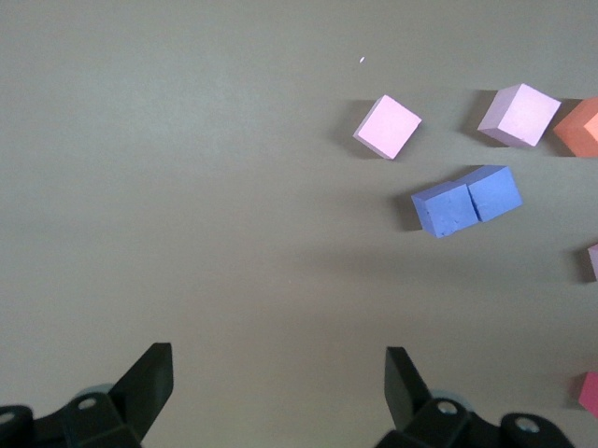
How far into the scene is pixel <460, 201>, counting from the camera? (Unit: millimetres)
Roughly 501 mm from the viewpoint.
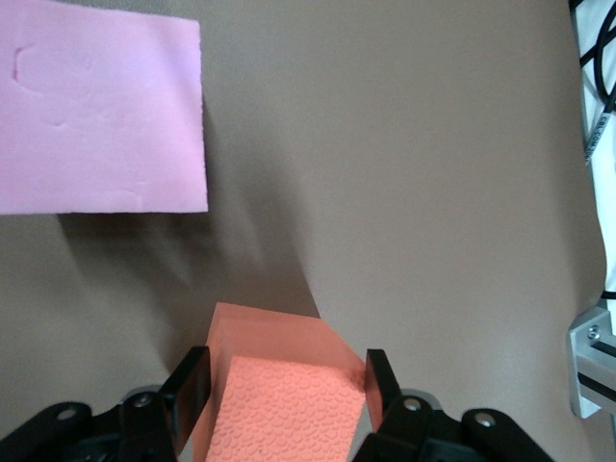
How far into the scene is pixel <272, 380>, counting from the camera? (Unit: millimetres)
Roughly 139 mm from the viewpoint.
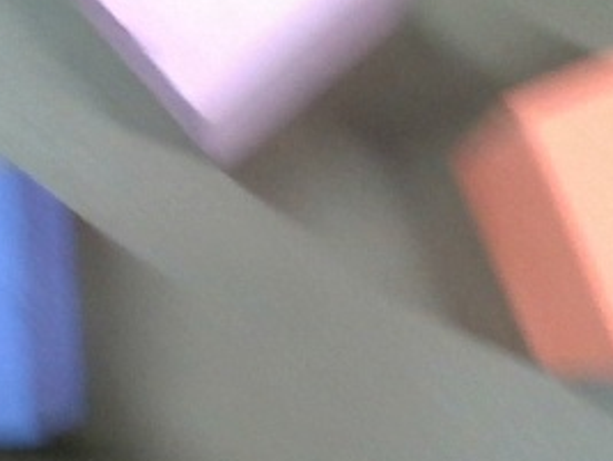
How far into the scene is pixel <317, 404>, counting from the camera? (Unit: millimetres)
Roughly 245 mm from the viewpoint.
